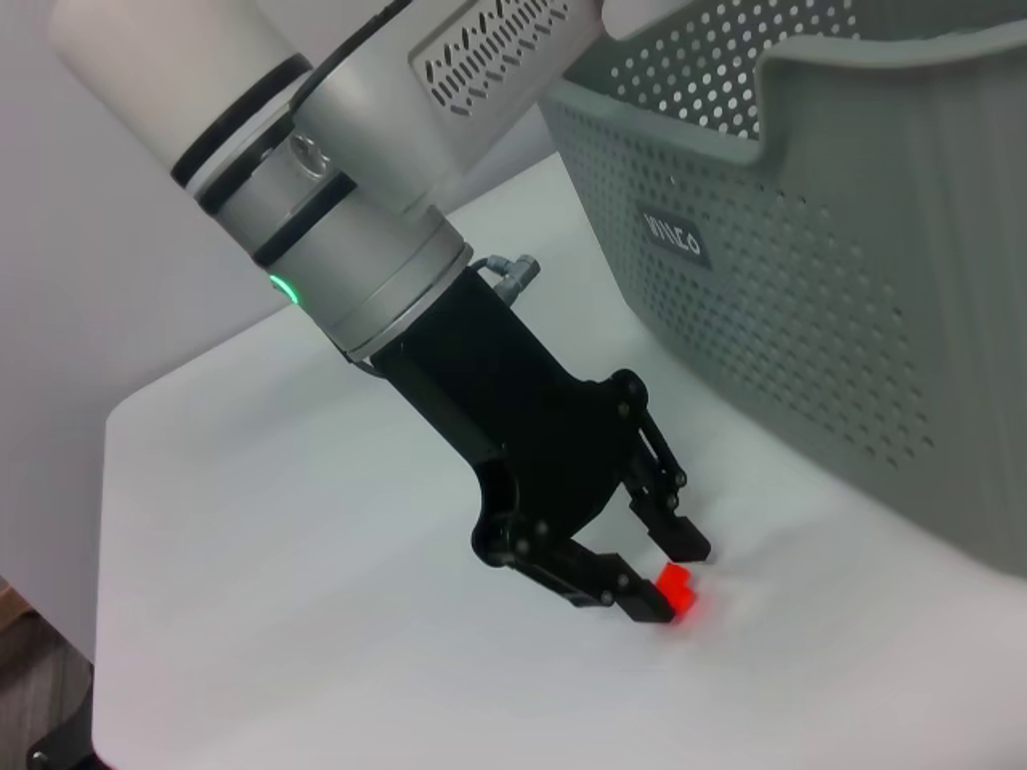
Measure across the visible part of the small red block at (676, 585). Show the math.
Physical span ≈ 1.7 cm
Edge pixels: (665, 569), (691, 606)
Span in the image = √((691 - 665)² + (606 - 569)²) = 45 px
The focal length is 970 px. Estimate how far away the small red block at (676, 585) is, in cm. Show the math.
Distance = focal length × physical span / span in the image = 970 × 1.7 / 45 = 36.6 cm
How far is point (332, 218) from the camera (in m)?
0.284
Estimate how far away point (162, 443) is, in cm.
69.0
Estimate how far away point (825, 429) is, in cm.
37.1
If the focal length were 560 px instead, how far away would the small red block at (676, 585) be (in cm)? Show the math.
Distance = focal length × physical span / span in the image = 560 × 1.7 / 45 = 21.2 cm
